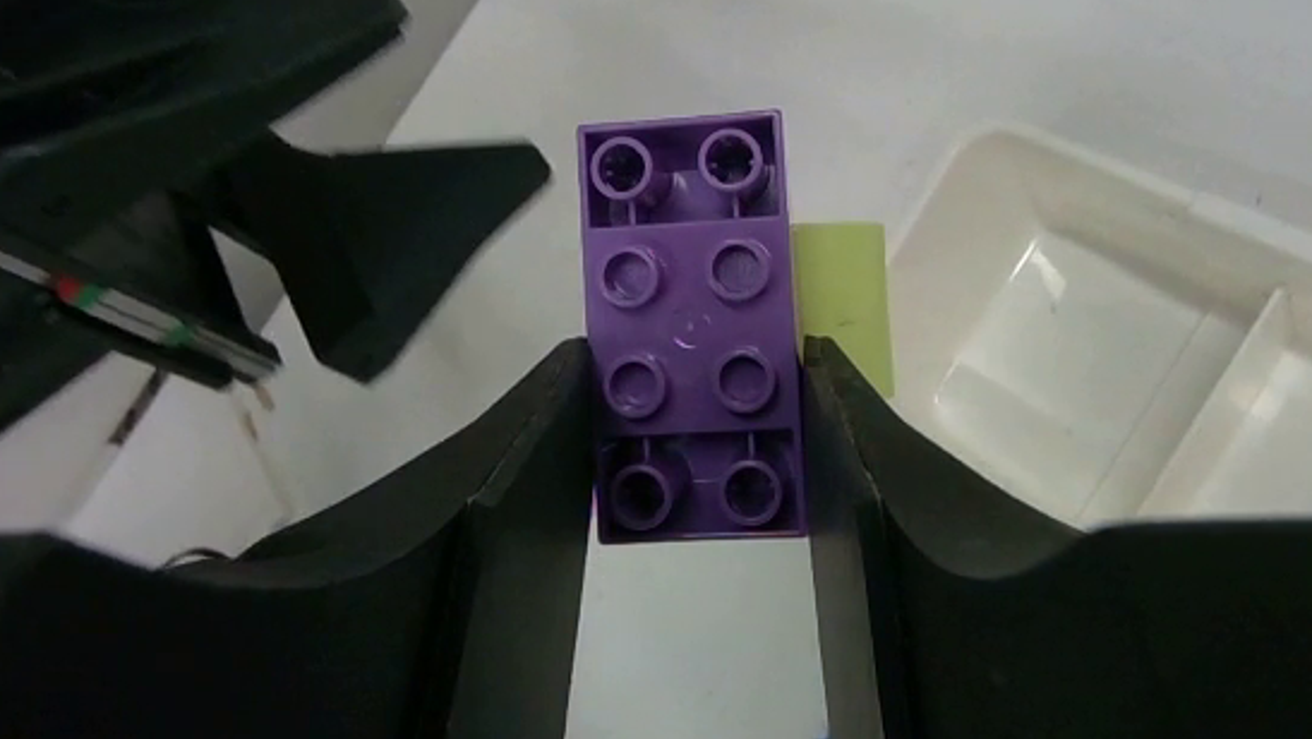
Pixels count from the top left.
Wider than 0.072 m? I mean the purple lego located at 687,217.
No
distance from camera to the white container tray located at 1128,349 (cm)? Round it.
The white container tray located at 1128,349 sits about 29 cm away.
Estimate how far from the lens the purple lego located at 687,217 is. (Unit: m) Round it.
0.15 m or so.
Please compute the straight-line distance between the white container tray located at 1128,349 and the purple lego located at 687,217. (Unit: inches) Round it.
~8 in
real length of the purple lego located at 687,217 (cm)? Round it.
6 cm.
